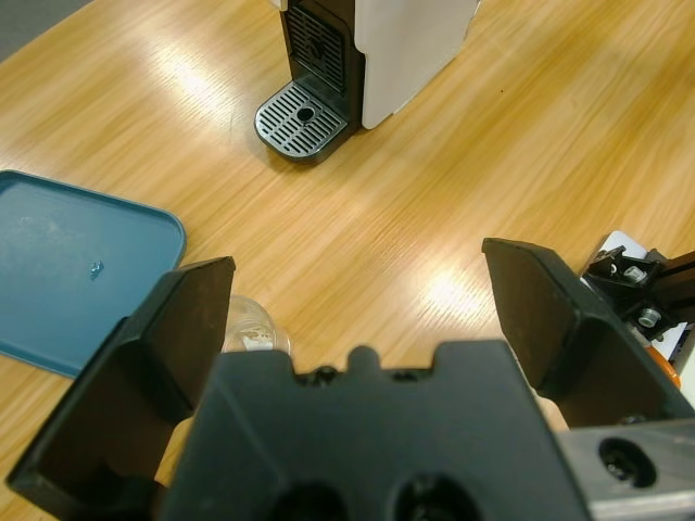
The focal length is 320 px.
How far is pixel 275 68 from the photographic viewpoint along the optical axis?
0.390 metres

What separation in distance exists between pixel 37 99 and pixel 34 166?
9.8cm

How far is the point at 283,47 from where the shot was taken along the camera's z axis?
0.400m

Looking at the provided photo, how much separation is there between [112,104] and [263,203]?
221 millimetres

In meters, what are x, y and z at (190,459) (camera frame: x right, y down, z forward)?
(-0.023, 0.024, 0.044)

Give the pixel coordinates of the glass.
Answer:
(252, 327)

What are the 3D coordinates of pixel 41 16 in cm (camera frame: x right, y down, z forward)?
(-146.3, -123.9, 139.3)

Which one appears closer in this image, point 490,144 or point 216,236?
point 216,236

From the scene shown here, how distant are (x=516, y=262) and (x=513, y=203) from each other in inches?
11.66

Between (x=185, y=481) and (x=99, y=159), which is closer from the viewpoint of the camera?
(x=185, y=481)

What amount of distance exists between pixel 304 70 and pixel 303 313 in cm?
24.5

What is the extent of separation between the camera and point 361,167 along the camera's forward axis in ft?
1.176

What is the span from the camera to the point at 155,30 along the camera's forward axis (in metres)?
0.400

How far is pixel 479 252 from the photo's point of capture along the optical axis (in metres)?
0.337

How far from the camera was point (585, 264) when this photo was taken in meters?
0.338

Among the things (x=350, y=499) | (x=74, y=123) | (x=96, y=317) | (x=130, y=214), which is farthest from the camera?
(x=74, y=123)

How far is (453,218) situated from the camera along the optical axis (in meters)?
0.347

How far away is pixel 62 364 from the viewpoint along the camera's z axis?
28.6cm
